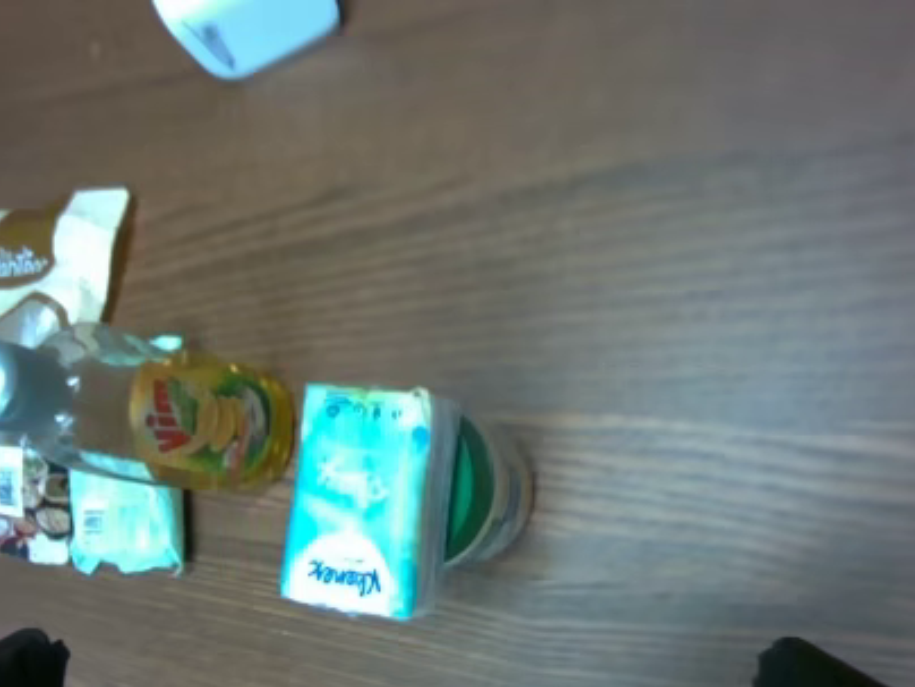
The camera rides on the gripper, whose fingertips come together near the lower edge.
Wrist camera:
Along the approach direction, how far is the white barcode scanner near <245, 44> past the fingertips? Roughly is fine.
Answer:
The white barcode scanner near <245, 44> is 38 centimetres ahead.
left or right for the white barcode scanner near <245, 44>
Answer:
Left, as far as I can tell.
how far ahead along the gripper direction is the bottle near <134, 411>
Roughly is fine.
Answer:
Around 19 centimetres forward.
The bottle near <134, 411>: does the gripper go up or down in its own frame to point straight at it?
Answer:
For pointing at the bottle near <134, 411>, the required vertical shift in the tool frame is down.
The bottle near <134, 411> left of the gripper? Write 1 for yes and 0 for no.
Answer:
1
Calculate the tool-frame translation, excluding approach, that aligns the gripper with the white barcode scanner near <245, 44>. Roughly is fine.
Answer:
To line the gripper up with the white barcode scanner near <245, 44> in its own frame, it should move 11 centimetres left and 8 centimetres up.
